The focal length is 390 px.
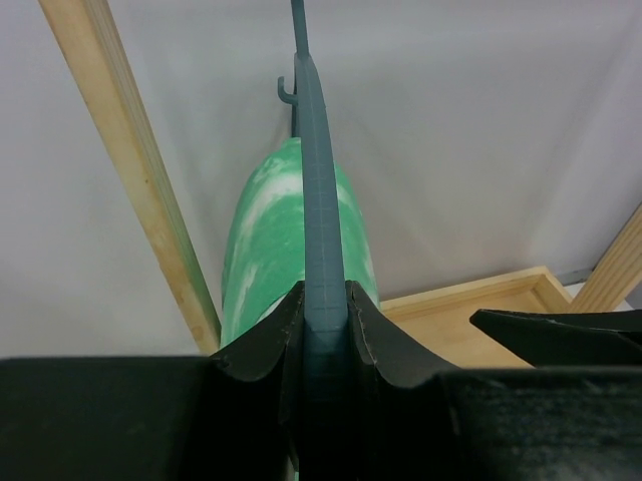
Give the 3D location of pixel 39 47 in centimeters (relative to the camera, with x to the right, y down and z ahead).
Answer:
(-22.7, -15.3, 30.7)

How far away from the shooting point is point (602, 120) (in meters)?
0.506

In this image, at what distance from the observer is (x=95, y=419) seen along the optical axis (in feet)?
0.102

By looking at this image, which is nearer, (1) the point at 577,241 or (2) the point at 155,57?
(2) the point at 155,57

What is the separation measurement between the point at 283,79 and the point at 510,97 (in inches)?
10.34

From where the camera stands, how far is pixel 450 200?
21.34 inches

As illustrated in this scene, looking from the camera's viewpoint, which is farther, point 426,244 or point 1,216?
point 426,244

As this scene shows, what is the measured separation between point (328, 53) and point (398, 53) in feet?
0.232

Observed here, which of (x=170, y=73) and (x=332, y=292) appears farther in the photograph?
(x=170, y=73)

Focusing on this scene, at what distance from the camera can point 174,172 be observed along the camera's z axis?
16.23 inches

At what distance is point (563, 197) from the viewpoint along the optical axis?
59.8 cm

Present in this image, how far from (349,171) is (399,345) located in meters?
0.397

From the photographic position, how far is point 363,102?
0.408m

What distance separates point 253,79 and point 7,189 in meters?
0.263

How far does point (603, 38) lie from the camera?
0.422m

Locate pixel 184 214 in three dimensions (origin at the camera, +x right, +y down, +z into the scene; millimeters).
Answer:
(-164, -30, 452)

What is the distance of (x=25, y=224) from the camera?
409 millimetres
